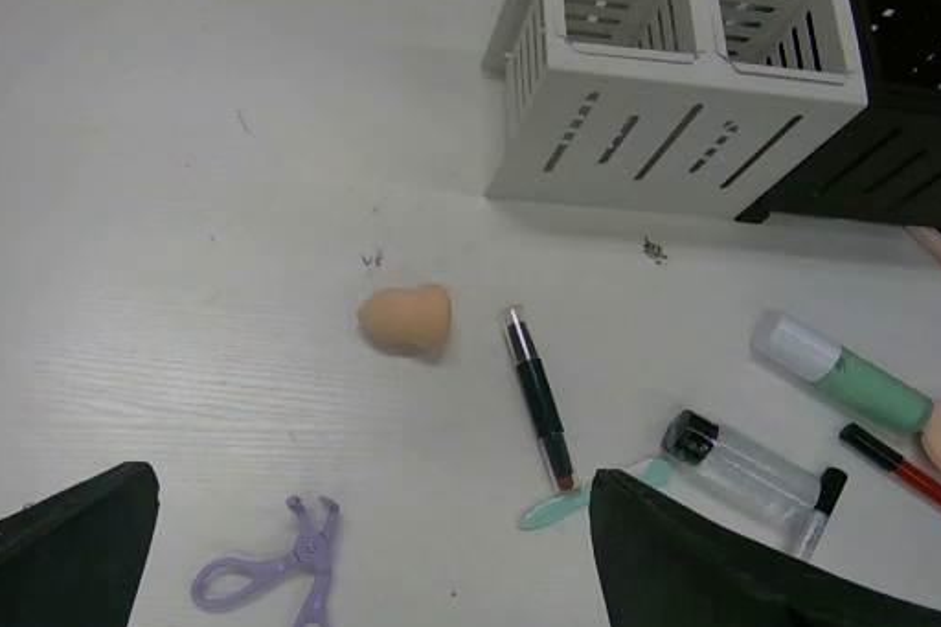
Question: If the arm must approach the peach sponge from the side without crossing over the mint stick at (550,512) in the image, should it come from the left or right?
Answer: Left

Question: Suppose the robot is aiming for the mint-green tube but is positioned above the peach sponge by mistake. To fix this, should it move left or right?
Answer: Right

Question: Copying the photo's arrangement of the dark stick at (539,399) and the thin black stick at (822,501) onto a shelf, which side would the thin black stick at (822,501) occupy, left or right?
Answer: Right

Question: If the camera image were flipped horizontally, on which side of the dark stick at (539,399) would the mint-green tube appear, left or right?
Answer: Left

